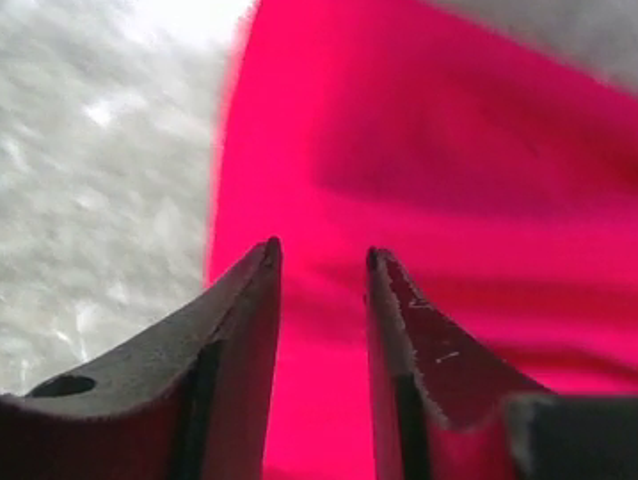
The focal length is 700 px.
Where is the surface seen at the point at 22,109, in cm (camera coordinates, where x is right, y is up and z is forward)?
(-7.7, 3.4, 18.1)

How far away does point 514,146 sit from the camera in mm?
168

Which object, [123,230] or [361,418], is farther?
[361,418]

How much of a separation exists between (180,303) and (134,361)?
0.132 meters

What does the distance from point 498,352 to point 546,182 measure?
0.060 m

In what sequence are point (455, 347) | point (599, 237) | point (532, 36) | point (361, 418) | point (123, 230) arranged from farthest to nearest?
1. point (361, 418)
2. point (123, 230)
3. point (599, 237)
4. point (532, 36)
5. point (455, 347)

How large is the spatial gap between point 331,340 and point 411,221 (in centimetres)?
5.1

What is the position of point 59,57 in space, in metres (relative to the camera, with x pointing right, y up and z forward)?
(-0.064, 0.045, 0.170)

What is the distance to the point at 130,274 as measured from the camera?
213 millimetres

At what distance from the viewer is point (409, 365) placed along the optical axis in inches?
3.35

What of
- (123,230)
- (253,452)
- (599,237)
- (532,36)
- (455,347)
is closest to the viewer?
(455,347)

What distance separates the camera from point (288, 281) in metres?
0.202

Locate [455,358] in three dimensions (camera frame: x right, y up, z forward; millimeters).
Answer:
(17, -15, 87)

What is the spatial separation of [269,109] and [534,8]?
0.067 meters

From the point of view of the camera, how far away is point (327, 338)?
214 mm

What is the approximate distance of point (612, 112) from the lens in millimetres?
161

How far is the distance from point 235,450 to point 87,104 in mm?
108

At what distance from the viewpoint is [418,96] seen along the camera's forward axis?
16.4 centimetres

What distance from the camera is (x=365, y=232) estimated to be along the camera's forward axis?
0.189 metres

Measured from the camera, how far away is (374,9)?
153 mm

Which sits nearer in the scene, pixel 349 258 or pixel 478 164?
pixel 478 164

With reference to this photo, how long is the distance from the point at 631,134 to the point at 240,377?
0.373ft

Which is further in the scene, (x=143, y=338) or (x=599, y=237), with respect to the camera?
(x=599, y=237)
